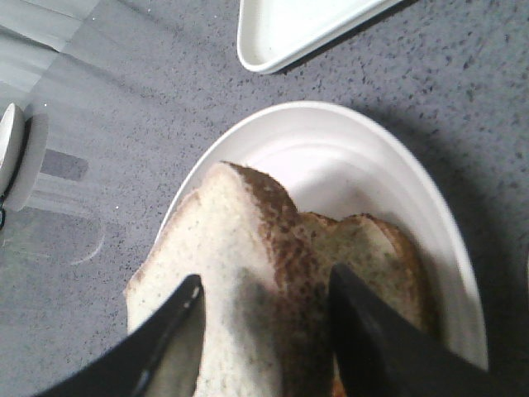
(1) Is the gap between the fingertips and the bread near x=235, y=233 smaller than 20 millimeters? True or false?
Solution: False
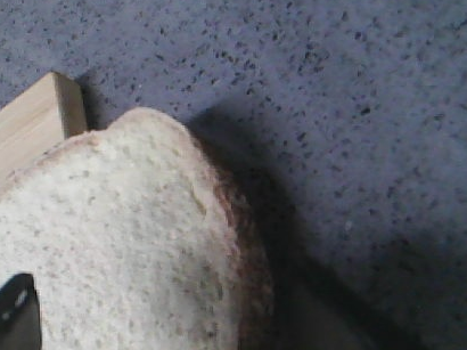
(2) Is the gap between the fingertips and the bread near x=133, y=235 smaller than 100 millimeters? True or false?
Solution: True
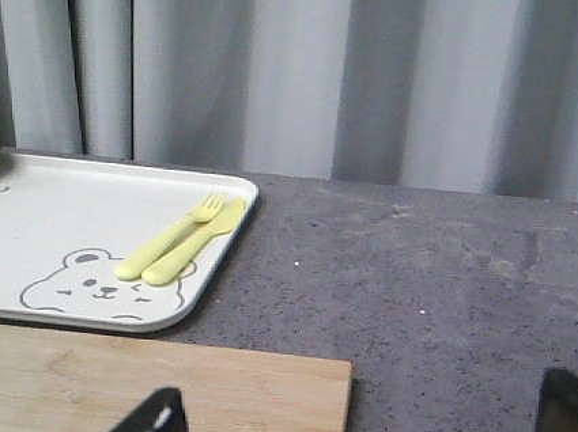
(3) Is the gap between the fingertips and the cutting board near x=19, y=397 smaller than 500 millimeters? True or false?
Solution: True
